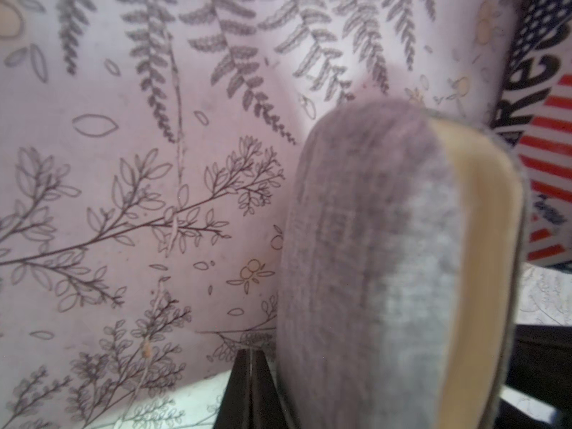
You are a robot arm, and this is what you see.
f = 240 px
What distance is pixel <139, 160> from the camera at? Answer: 0.069 m
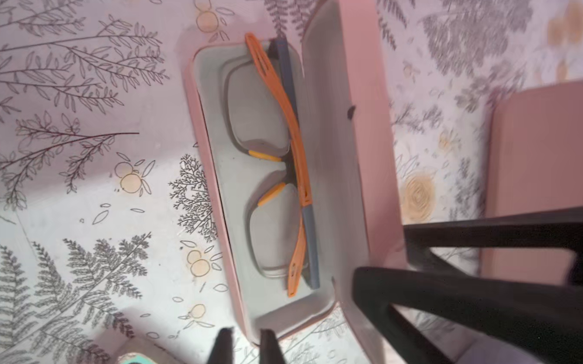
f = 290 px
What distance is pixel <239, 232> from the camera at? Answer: 0.177 m
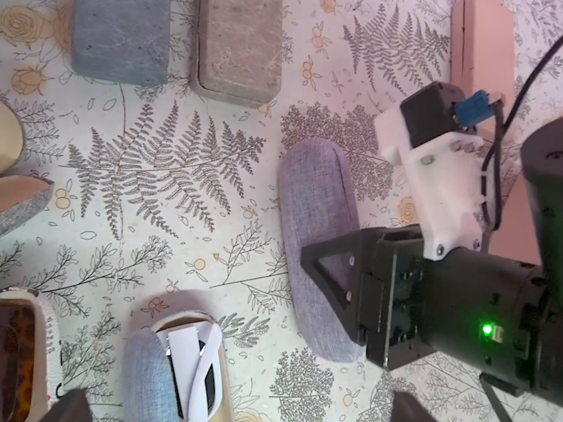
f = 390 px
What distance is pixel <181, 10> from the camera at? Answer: 0.318 m
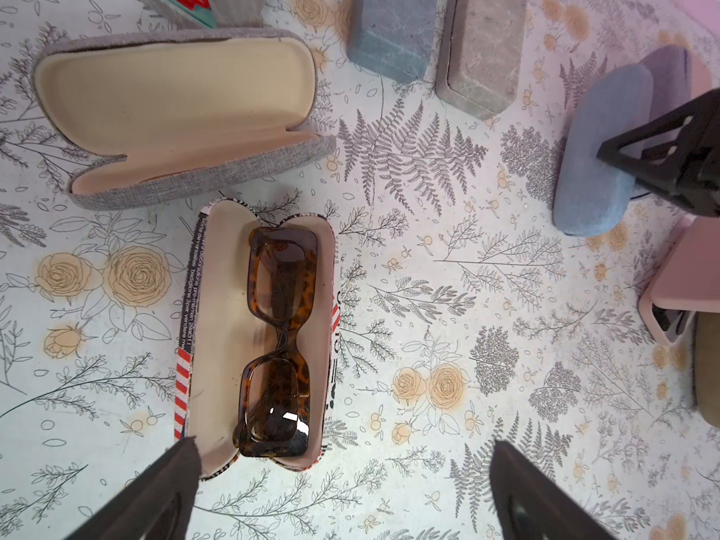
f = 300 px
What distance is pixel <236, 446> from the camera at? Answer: 0.193 m
